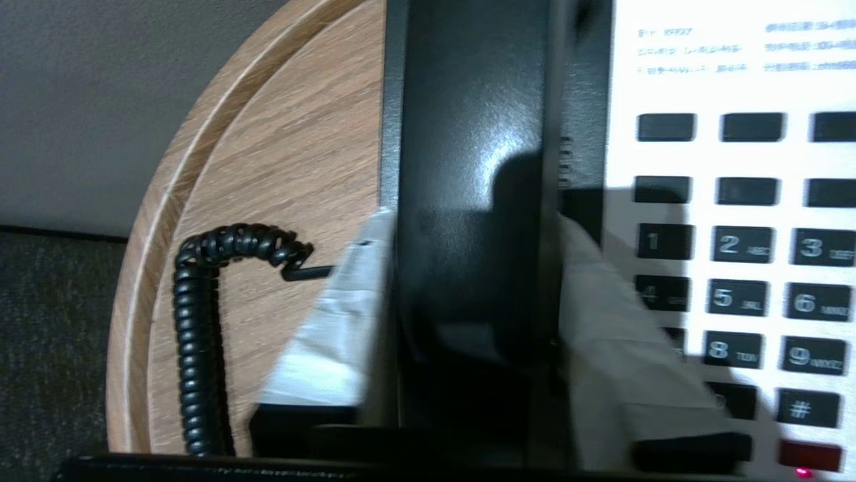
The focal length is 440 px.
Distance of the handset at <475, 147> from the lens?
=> 92 millimetres
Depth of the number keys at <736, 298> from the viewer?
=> 121 millimetres
